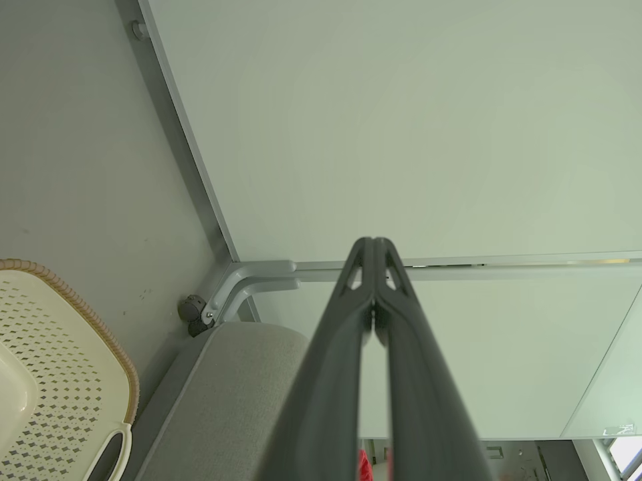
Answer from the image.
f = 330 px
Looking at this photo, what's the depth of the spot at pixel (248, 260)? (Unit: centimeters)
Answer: Roughly 97.0 centimeters.
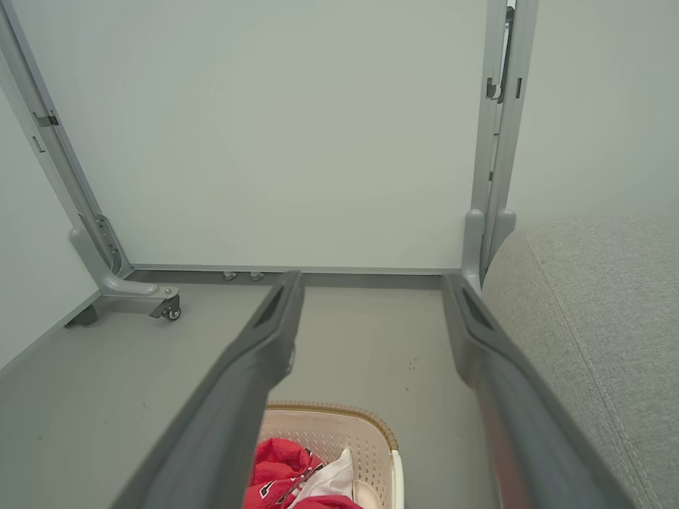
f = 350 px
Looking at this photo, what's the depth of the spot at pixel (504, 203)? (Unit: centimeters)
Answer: Roughly 73.9 centimeters.
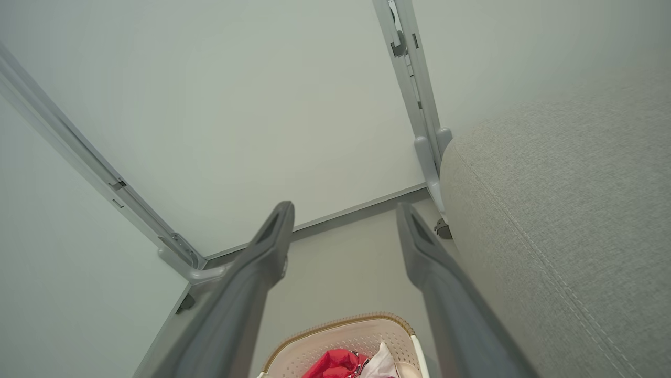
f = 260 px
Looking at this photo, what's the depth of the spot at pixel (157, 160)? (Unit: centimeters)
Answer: Roughly 83.5 centimeters.
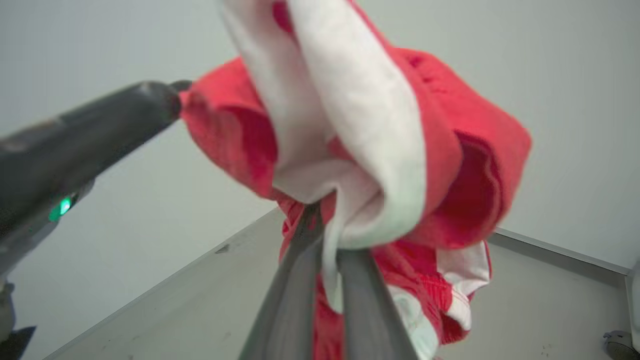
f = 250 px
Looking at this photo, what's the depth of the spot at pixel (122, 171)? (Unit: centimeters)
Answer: Roughly 56.5 centimeters.
